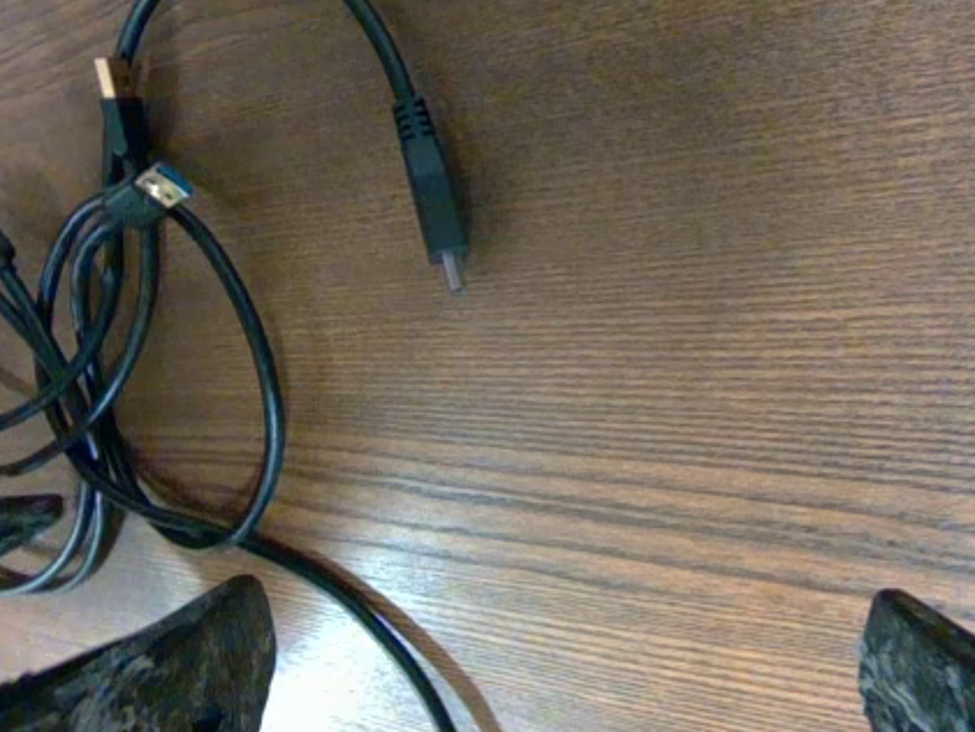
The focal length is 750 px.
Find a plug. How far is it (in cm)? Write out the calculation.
Position in the image: (431, 184)
Endpoints: (411, 99), (458, 290)
Size in pixels = √((458 − 411)² + (290 − 99)²) = 197 px
Physical size ≈ 5.2 cm
Distance = focal length × physical size ÷ size in pixels = 750 × 5.2 ÷ 197 = 19.8 cm
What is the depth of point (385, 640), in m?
0.247
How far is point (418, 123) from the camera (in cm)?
19.9
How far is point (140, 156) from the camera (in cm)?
26.2
